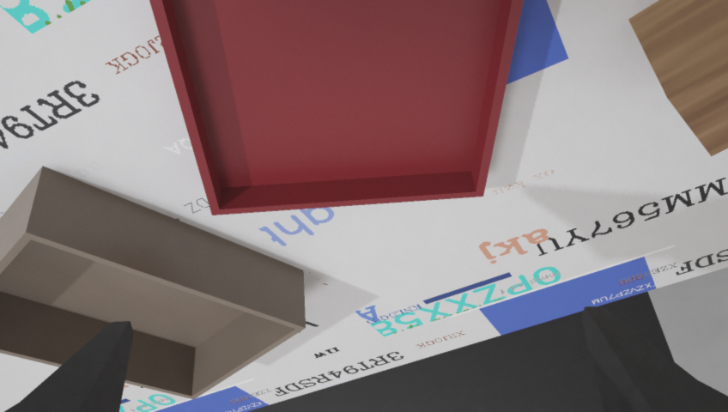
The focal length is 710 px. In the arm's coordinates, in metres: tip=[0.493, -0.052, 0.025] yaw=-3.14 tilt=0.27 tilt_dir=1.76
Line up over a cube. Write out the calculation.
Cube: pixel (690, 62)
Spot straight below the gripper: (332, 23)
Gap right in the image: about 0.101 m
Gap up in the image: about -0.001 m
Image right, in the arm's axes = (cos(yaw), sin(yaw)) = (cos(-3.14), sin(-3.14)) = (-1.000, -0.002)
Image up, in the arm's axes = (-sin(yaw), cos(yaw)) = (0.002, -1.000)
Move = gap right * image right + gap up * image up = 0.101 * (-1.000, -0.002) + (-0.001) * (0.002, -1.000) = (-0.101, 0.001) m
Target = tip + move = (0.493, -0.052) + (-0.101, 0.001) = (0.392, -0.051) m
Distance to move = sqrt((-0.101)^2 + 0.001^2) = 0.101 m
Already lined up (within 0.02 m)? 0.101 >= 0.02, so no
